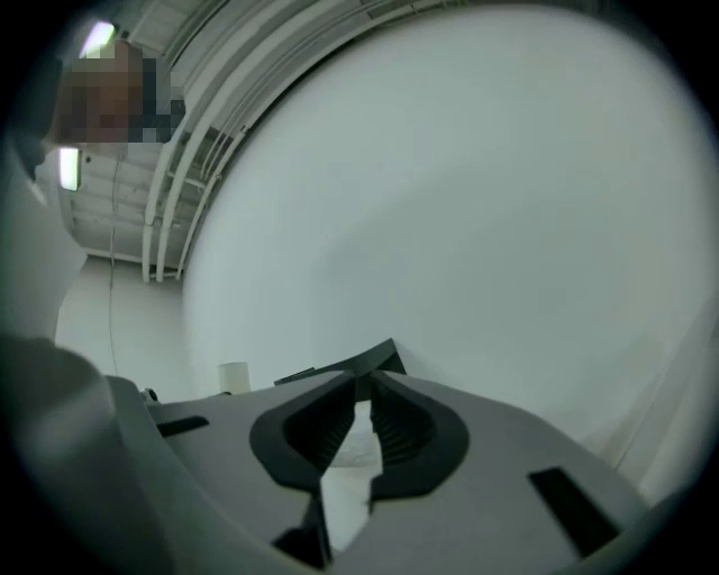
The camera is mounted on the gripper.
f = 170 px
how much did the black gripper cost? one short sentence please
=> i can't tell the gripper's price from a photo.
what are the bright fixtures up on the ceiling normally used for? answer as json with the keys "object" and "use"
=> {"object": "ceiling lights", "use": "lighting up the room"}
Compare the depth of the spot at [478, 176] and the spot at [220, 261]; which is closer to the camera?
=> the spot at [478, 176]
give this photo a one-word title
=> gripper
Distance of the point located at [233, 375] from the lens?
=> 185 millimeters
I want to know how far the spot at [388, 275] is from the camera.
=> 244 millimeters
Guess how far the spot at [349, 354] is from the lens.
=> 262 millimeters
